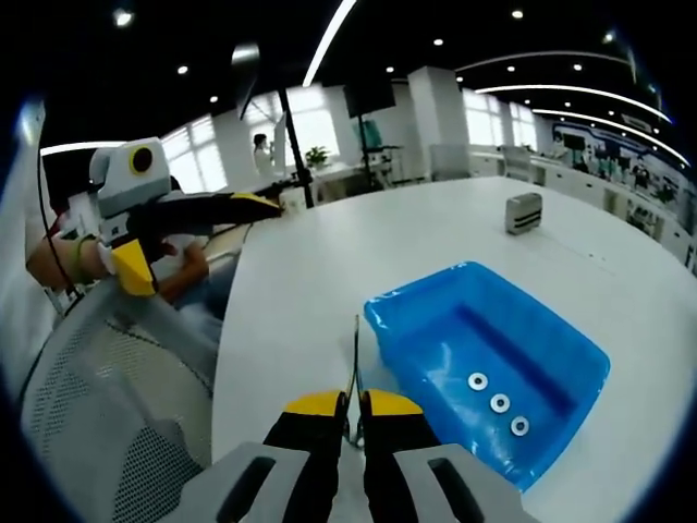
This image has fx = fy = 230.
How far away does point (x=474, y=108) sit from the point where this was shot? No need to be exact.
Approx. 133 in.
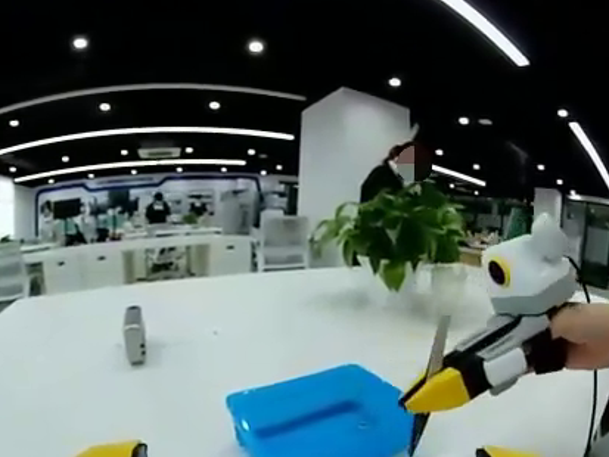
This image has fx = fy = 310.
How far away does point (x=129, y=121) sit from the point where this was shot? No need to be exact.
Approx. 159 in.
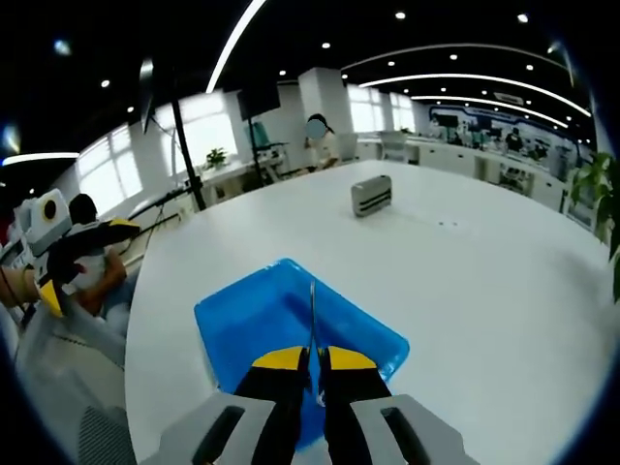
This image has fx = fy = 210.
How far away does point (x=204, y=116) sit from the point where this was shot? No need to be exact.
Approx. 122 in.
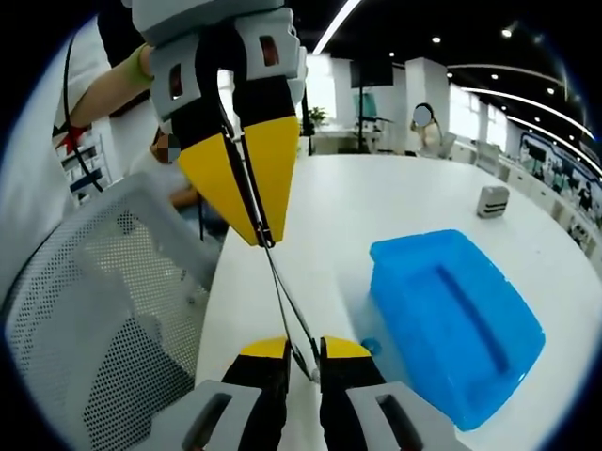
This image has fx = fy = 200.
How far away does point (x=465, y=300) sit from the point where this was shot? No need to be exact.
Approx. 6 in.
